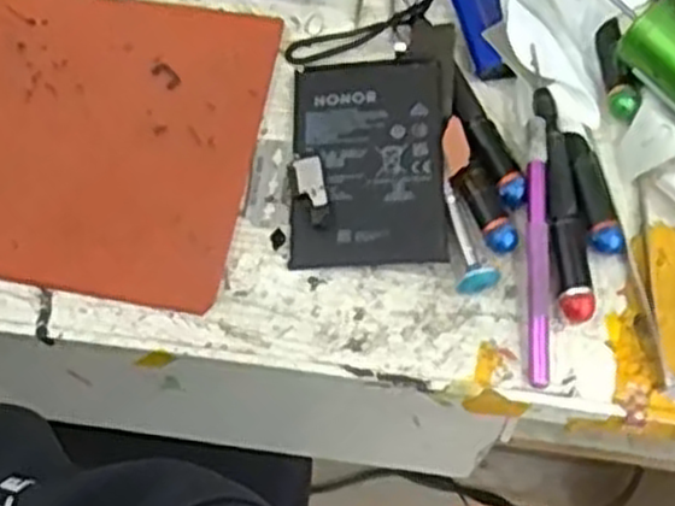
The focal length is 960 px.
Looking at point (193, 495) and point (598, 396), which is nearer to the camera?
point (193, 495)

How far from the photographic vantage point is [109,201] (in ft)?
1.34

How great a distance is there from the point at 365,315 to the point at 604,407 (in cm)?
10.1

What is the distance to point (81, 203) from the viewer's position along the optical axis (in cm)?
40.8

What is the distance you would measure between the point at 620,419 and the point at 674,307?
5.5cm

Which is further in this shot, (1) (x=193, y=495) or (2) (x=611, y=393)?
(2) (x=611, y=393)

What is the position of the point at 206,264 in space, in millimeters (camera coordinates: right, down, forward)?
(-54, 5, 395)

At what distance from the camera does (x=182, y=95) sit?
0.43 metres

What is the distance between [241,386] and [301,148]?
12.4 cm

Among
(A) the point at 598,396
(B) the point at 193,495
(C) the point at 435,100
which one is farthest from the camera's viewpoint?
(C) the point at 435,100

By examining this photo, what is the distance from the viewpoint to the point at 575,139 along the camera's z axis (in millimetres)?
415

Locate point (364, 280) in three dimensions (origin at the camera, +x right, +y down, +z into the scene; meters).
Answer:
(0.011, 0.011, 0.395)

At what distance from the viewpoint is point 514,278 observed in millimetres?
397

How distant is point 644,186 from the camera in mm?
414

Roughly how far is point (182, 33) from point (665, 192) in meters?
0.23

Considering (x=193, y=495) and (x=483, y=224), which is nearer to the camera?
(x=193, y=495)

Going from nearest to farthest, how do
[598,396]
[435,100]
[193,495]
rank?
[193,495] → [598,396] → [435,100]

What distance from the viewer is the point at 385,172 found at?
0.41 m

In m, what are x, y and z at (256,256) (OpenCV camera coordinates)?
(-0.034, 0.001, 0.398)

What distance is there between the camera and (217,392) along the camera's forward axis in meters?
0.47

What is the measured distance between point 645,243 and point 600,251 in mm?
22

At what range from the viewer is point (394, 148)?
0.41 m

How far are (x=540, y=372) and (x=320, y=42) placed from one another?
0.603 ft
